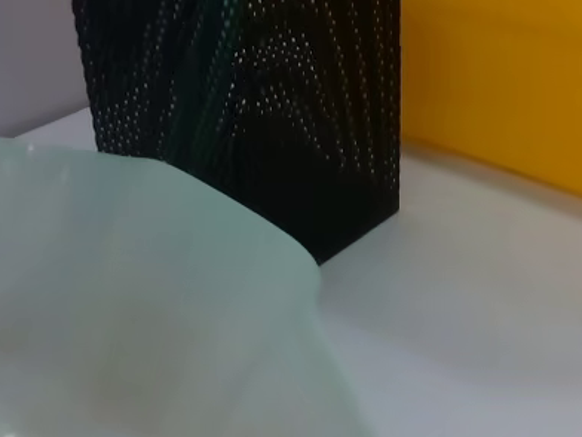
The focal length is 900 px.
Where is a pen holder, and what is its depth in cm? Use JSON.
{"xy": [242, 64], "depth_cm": 23.7}
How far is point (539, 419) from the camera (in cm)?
23.1
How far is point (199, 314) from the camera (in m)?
0.21
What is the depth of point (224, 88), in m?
0.24
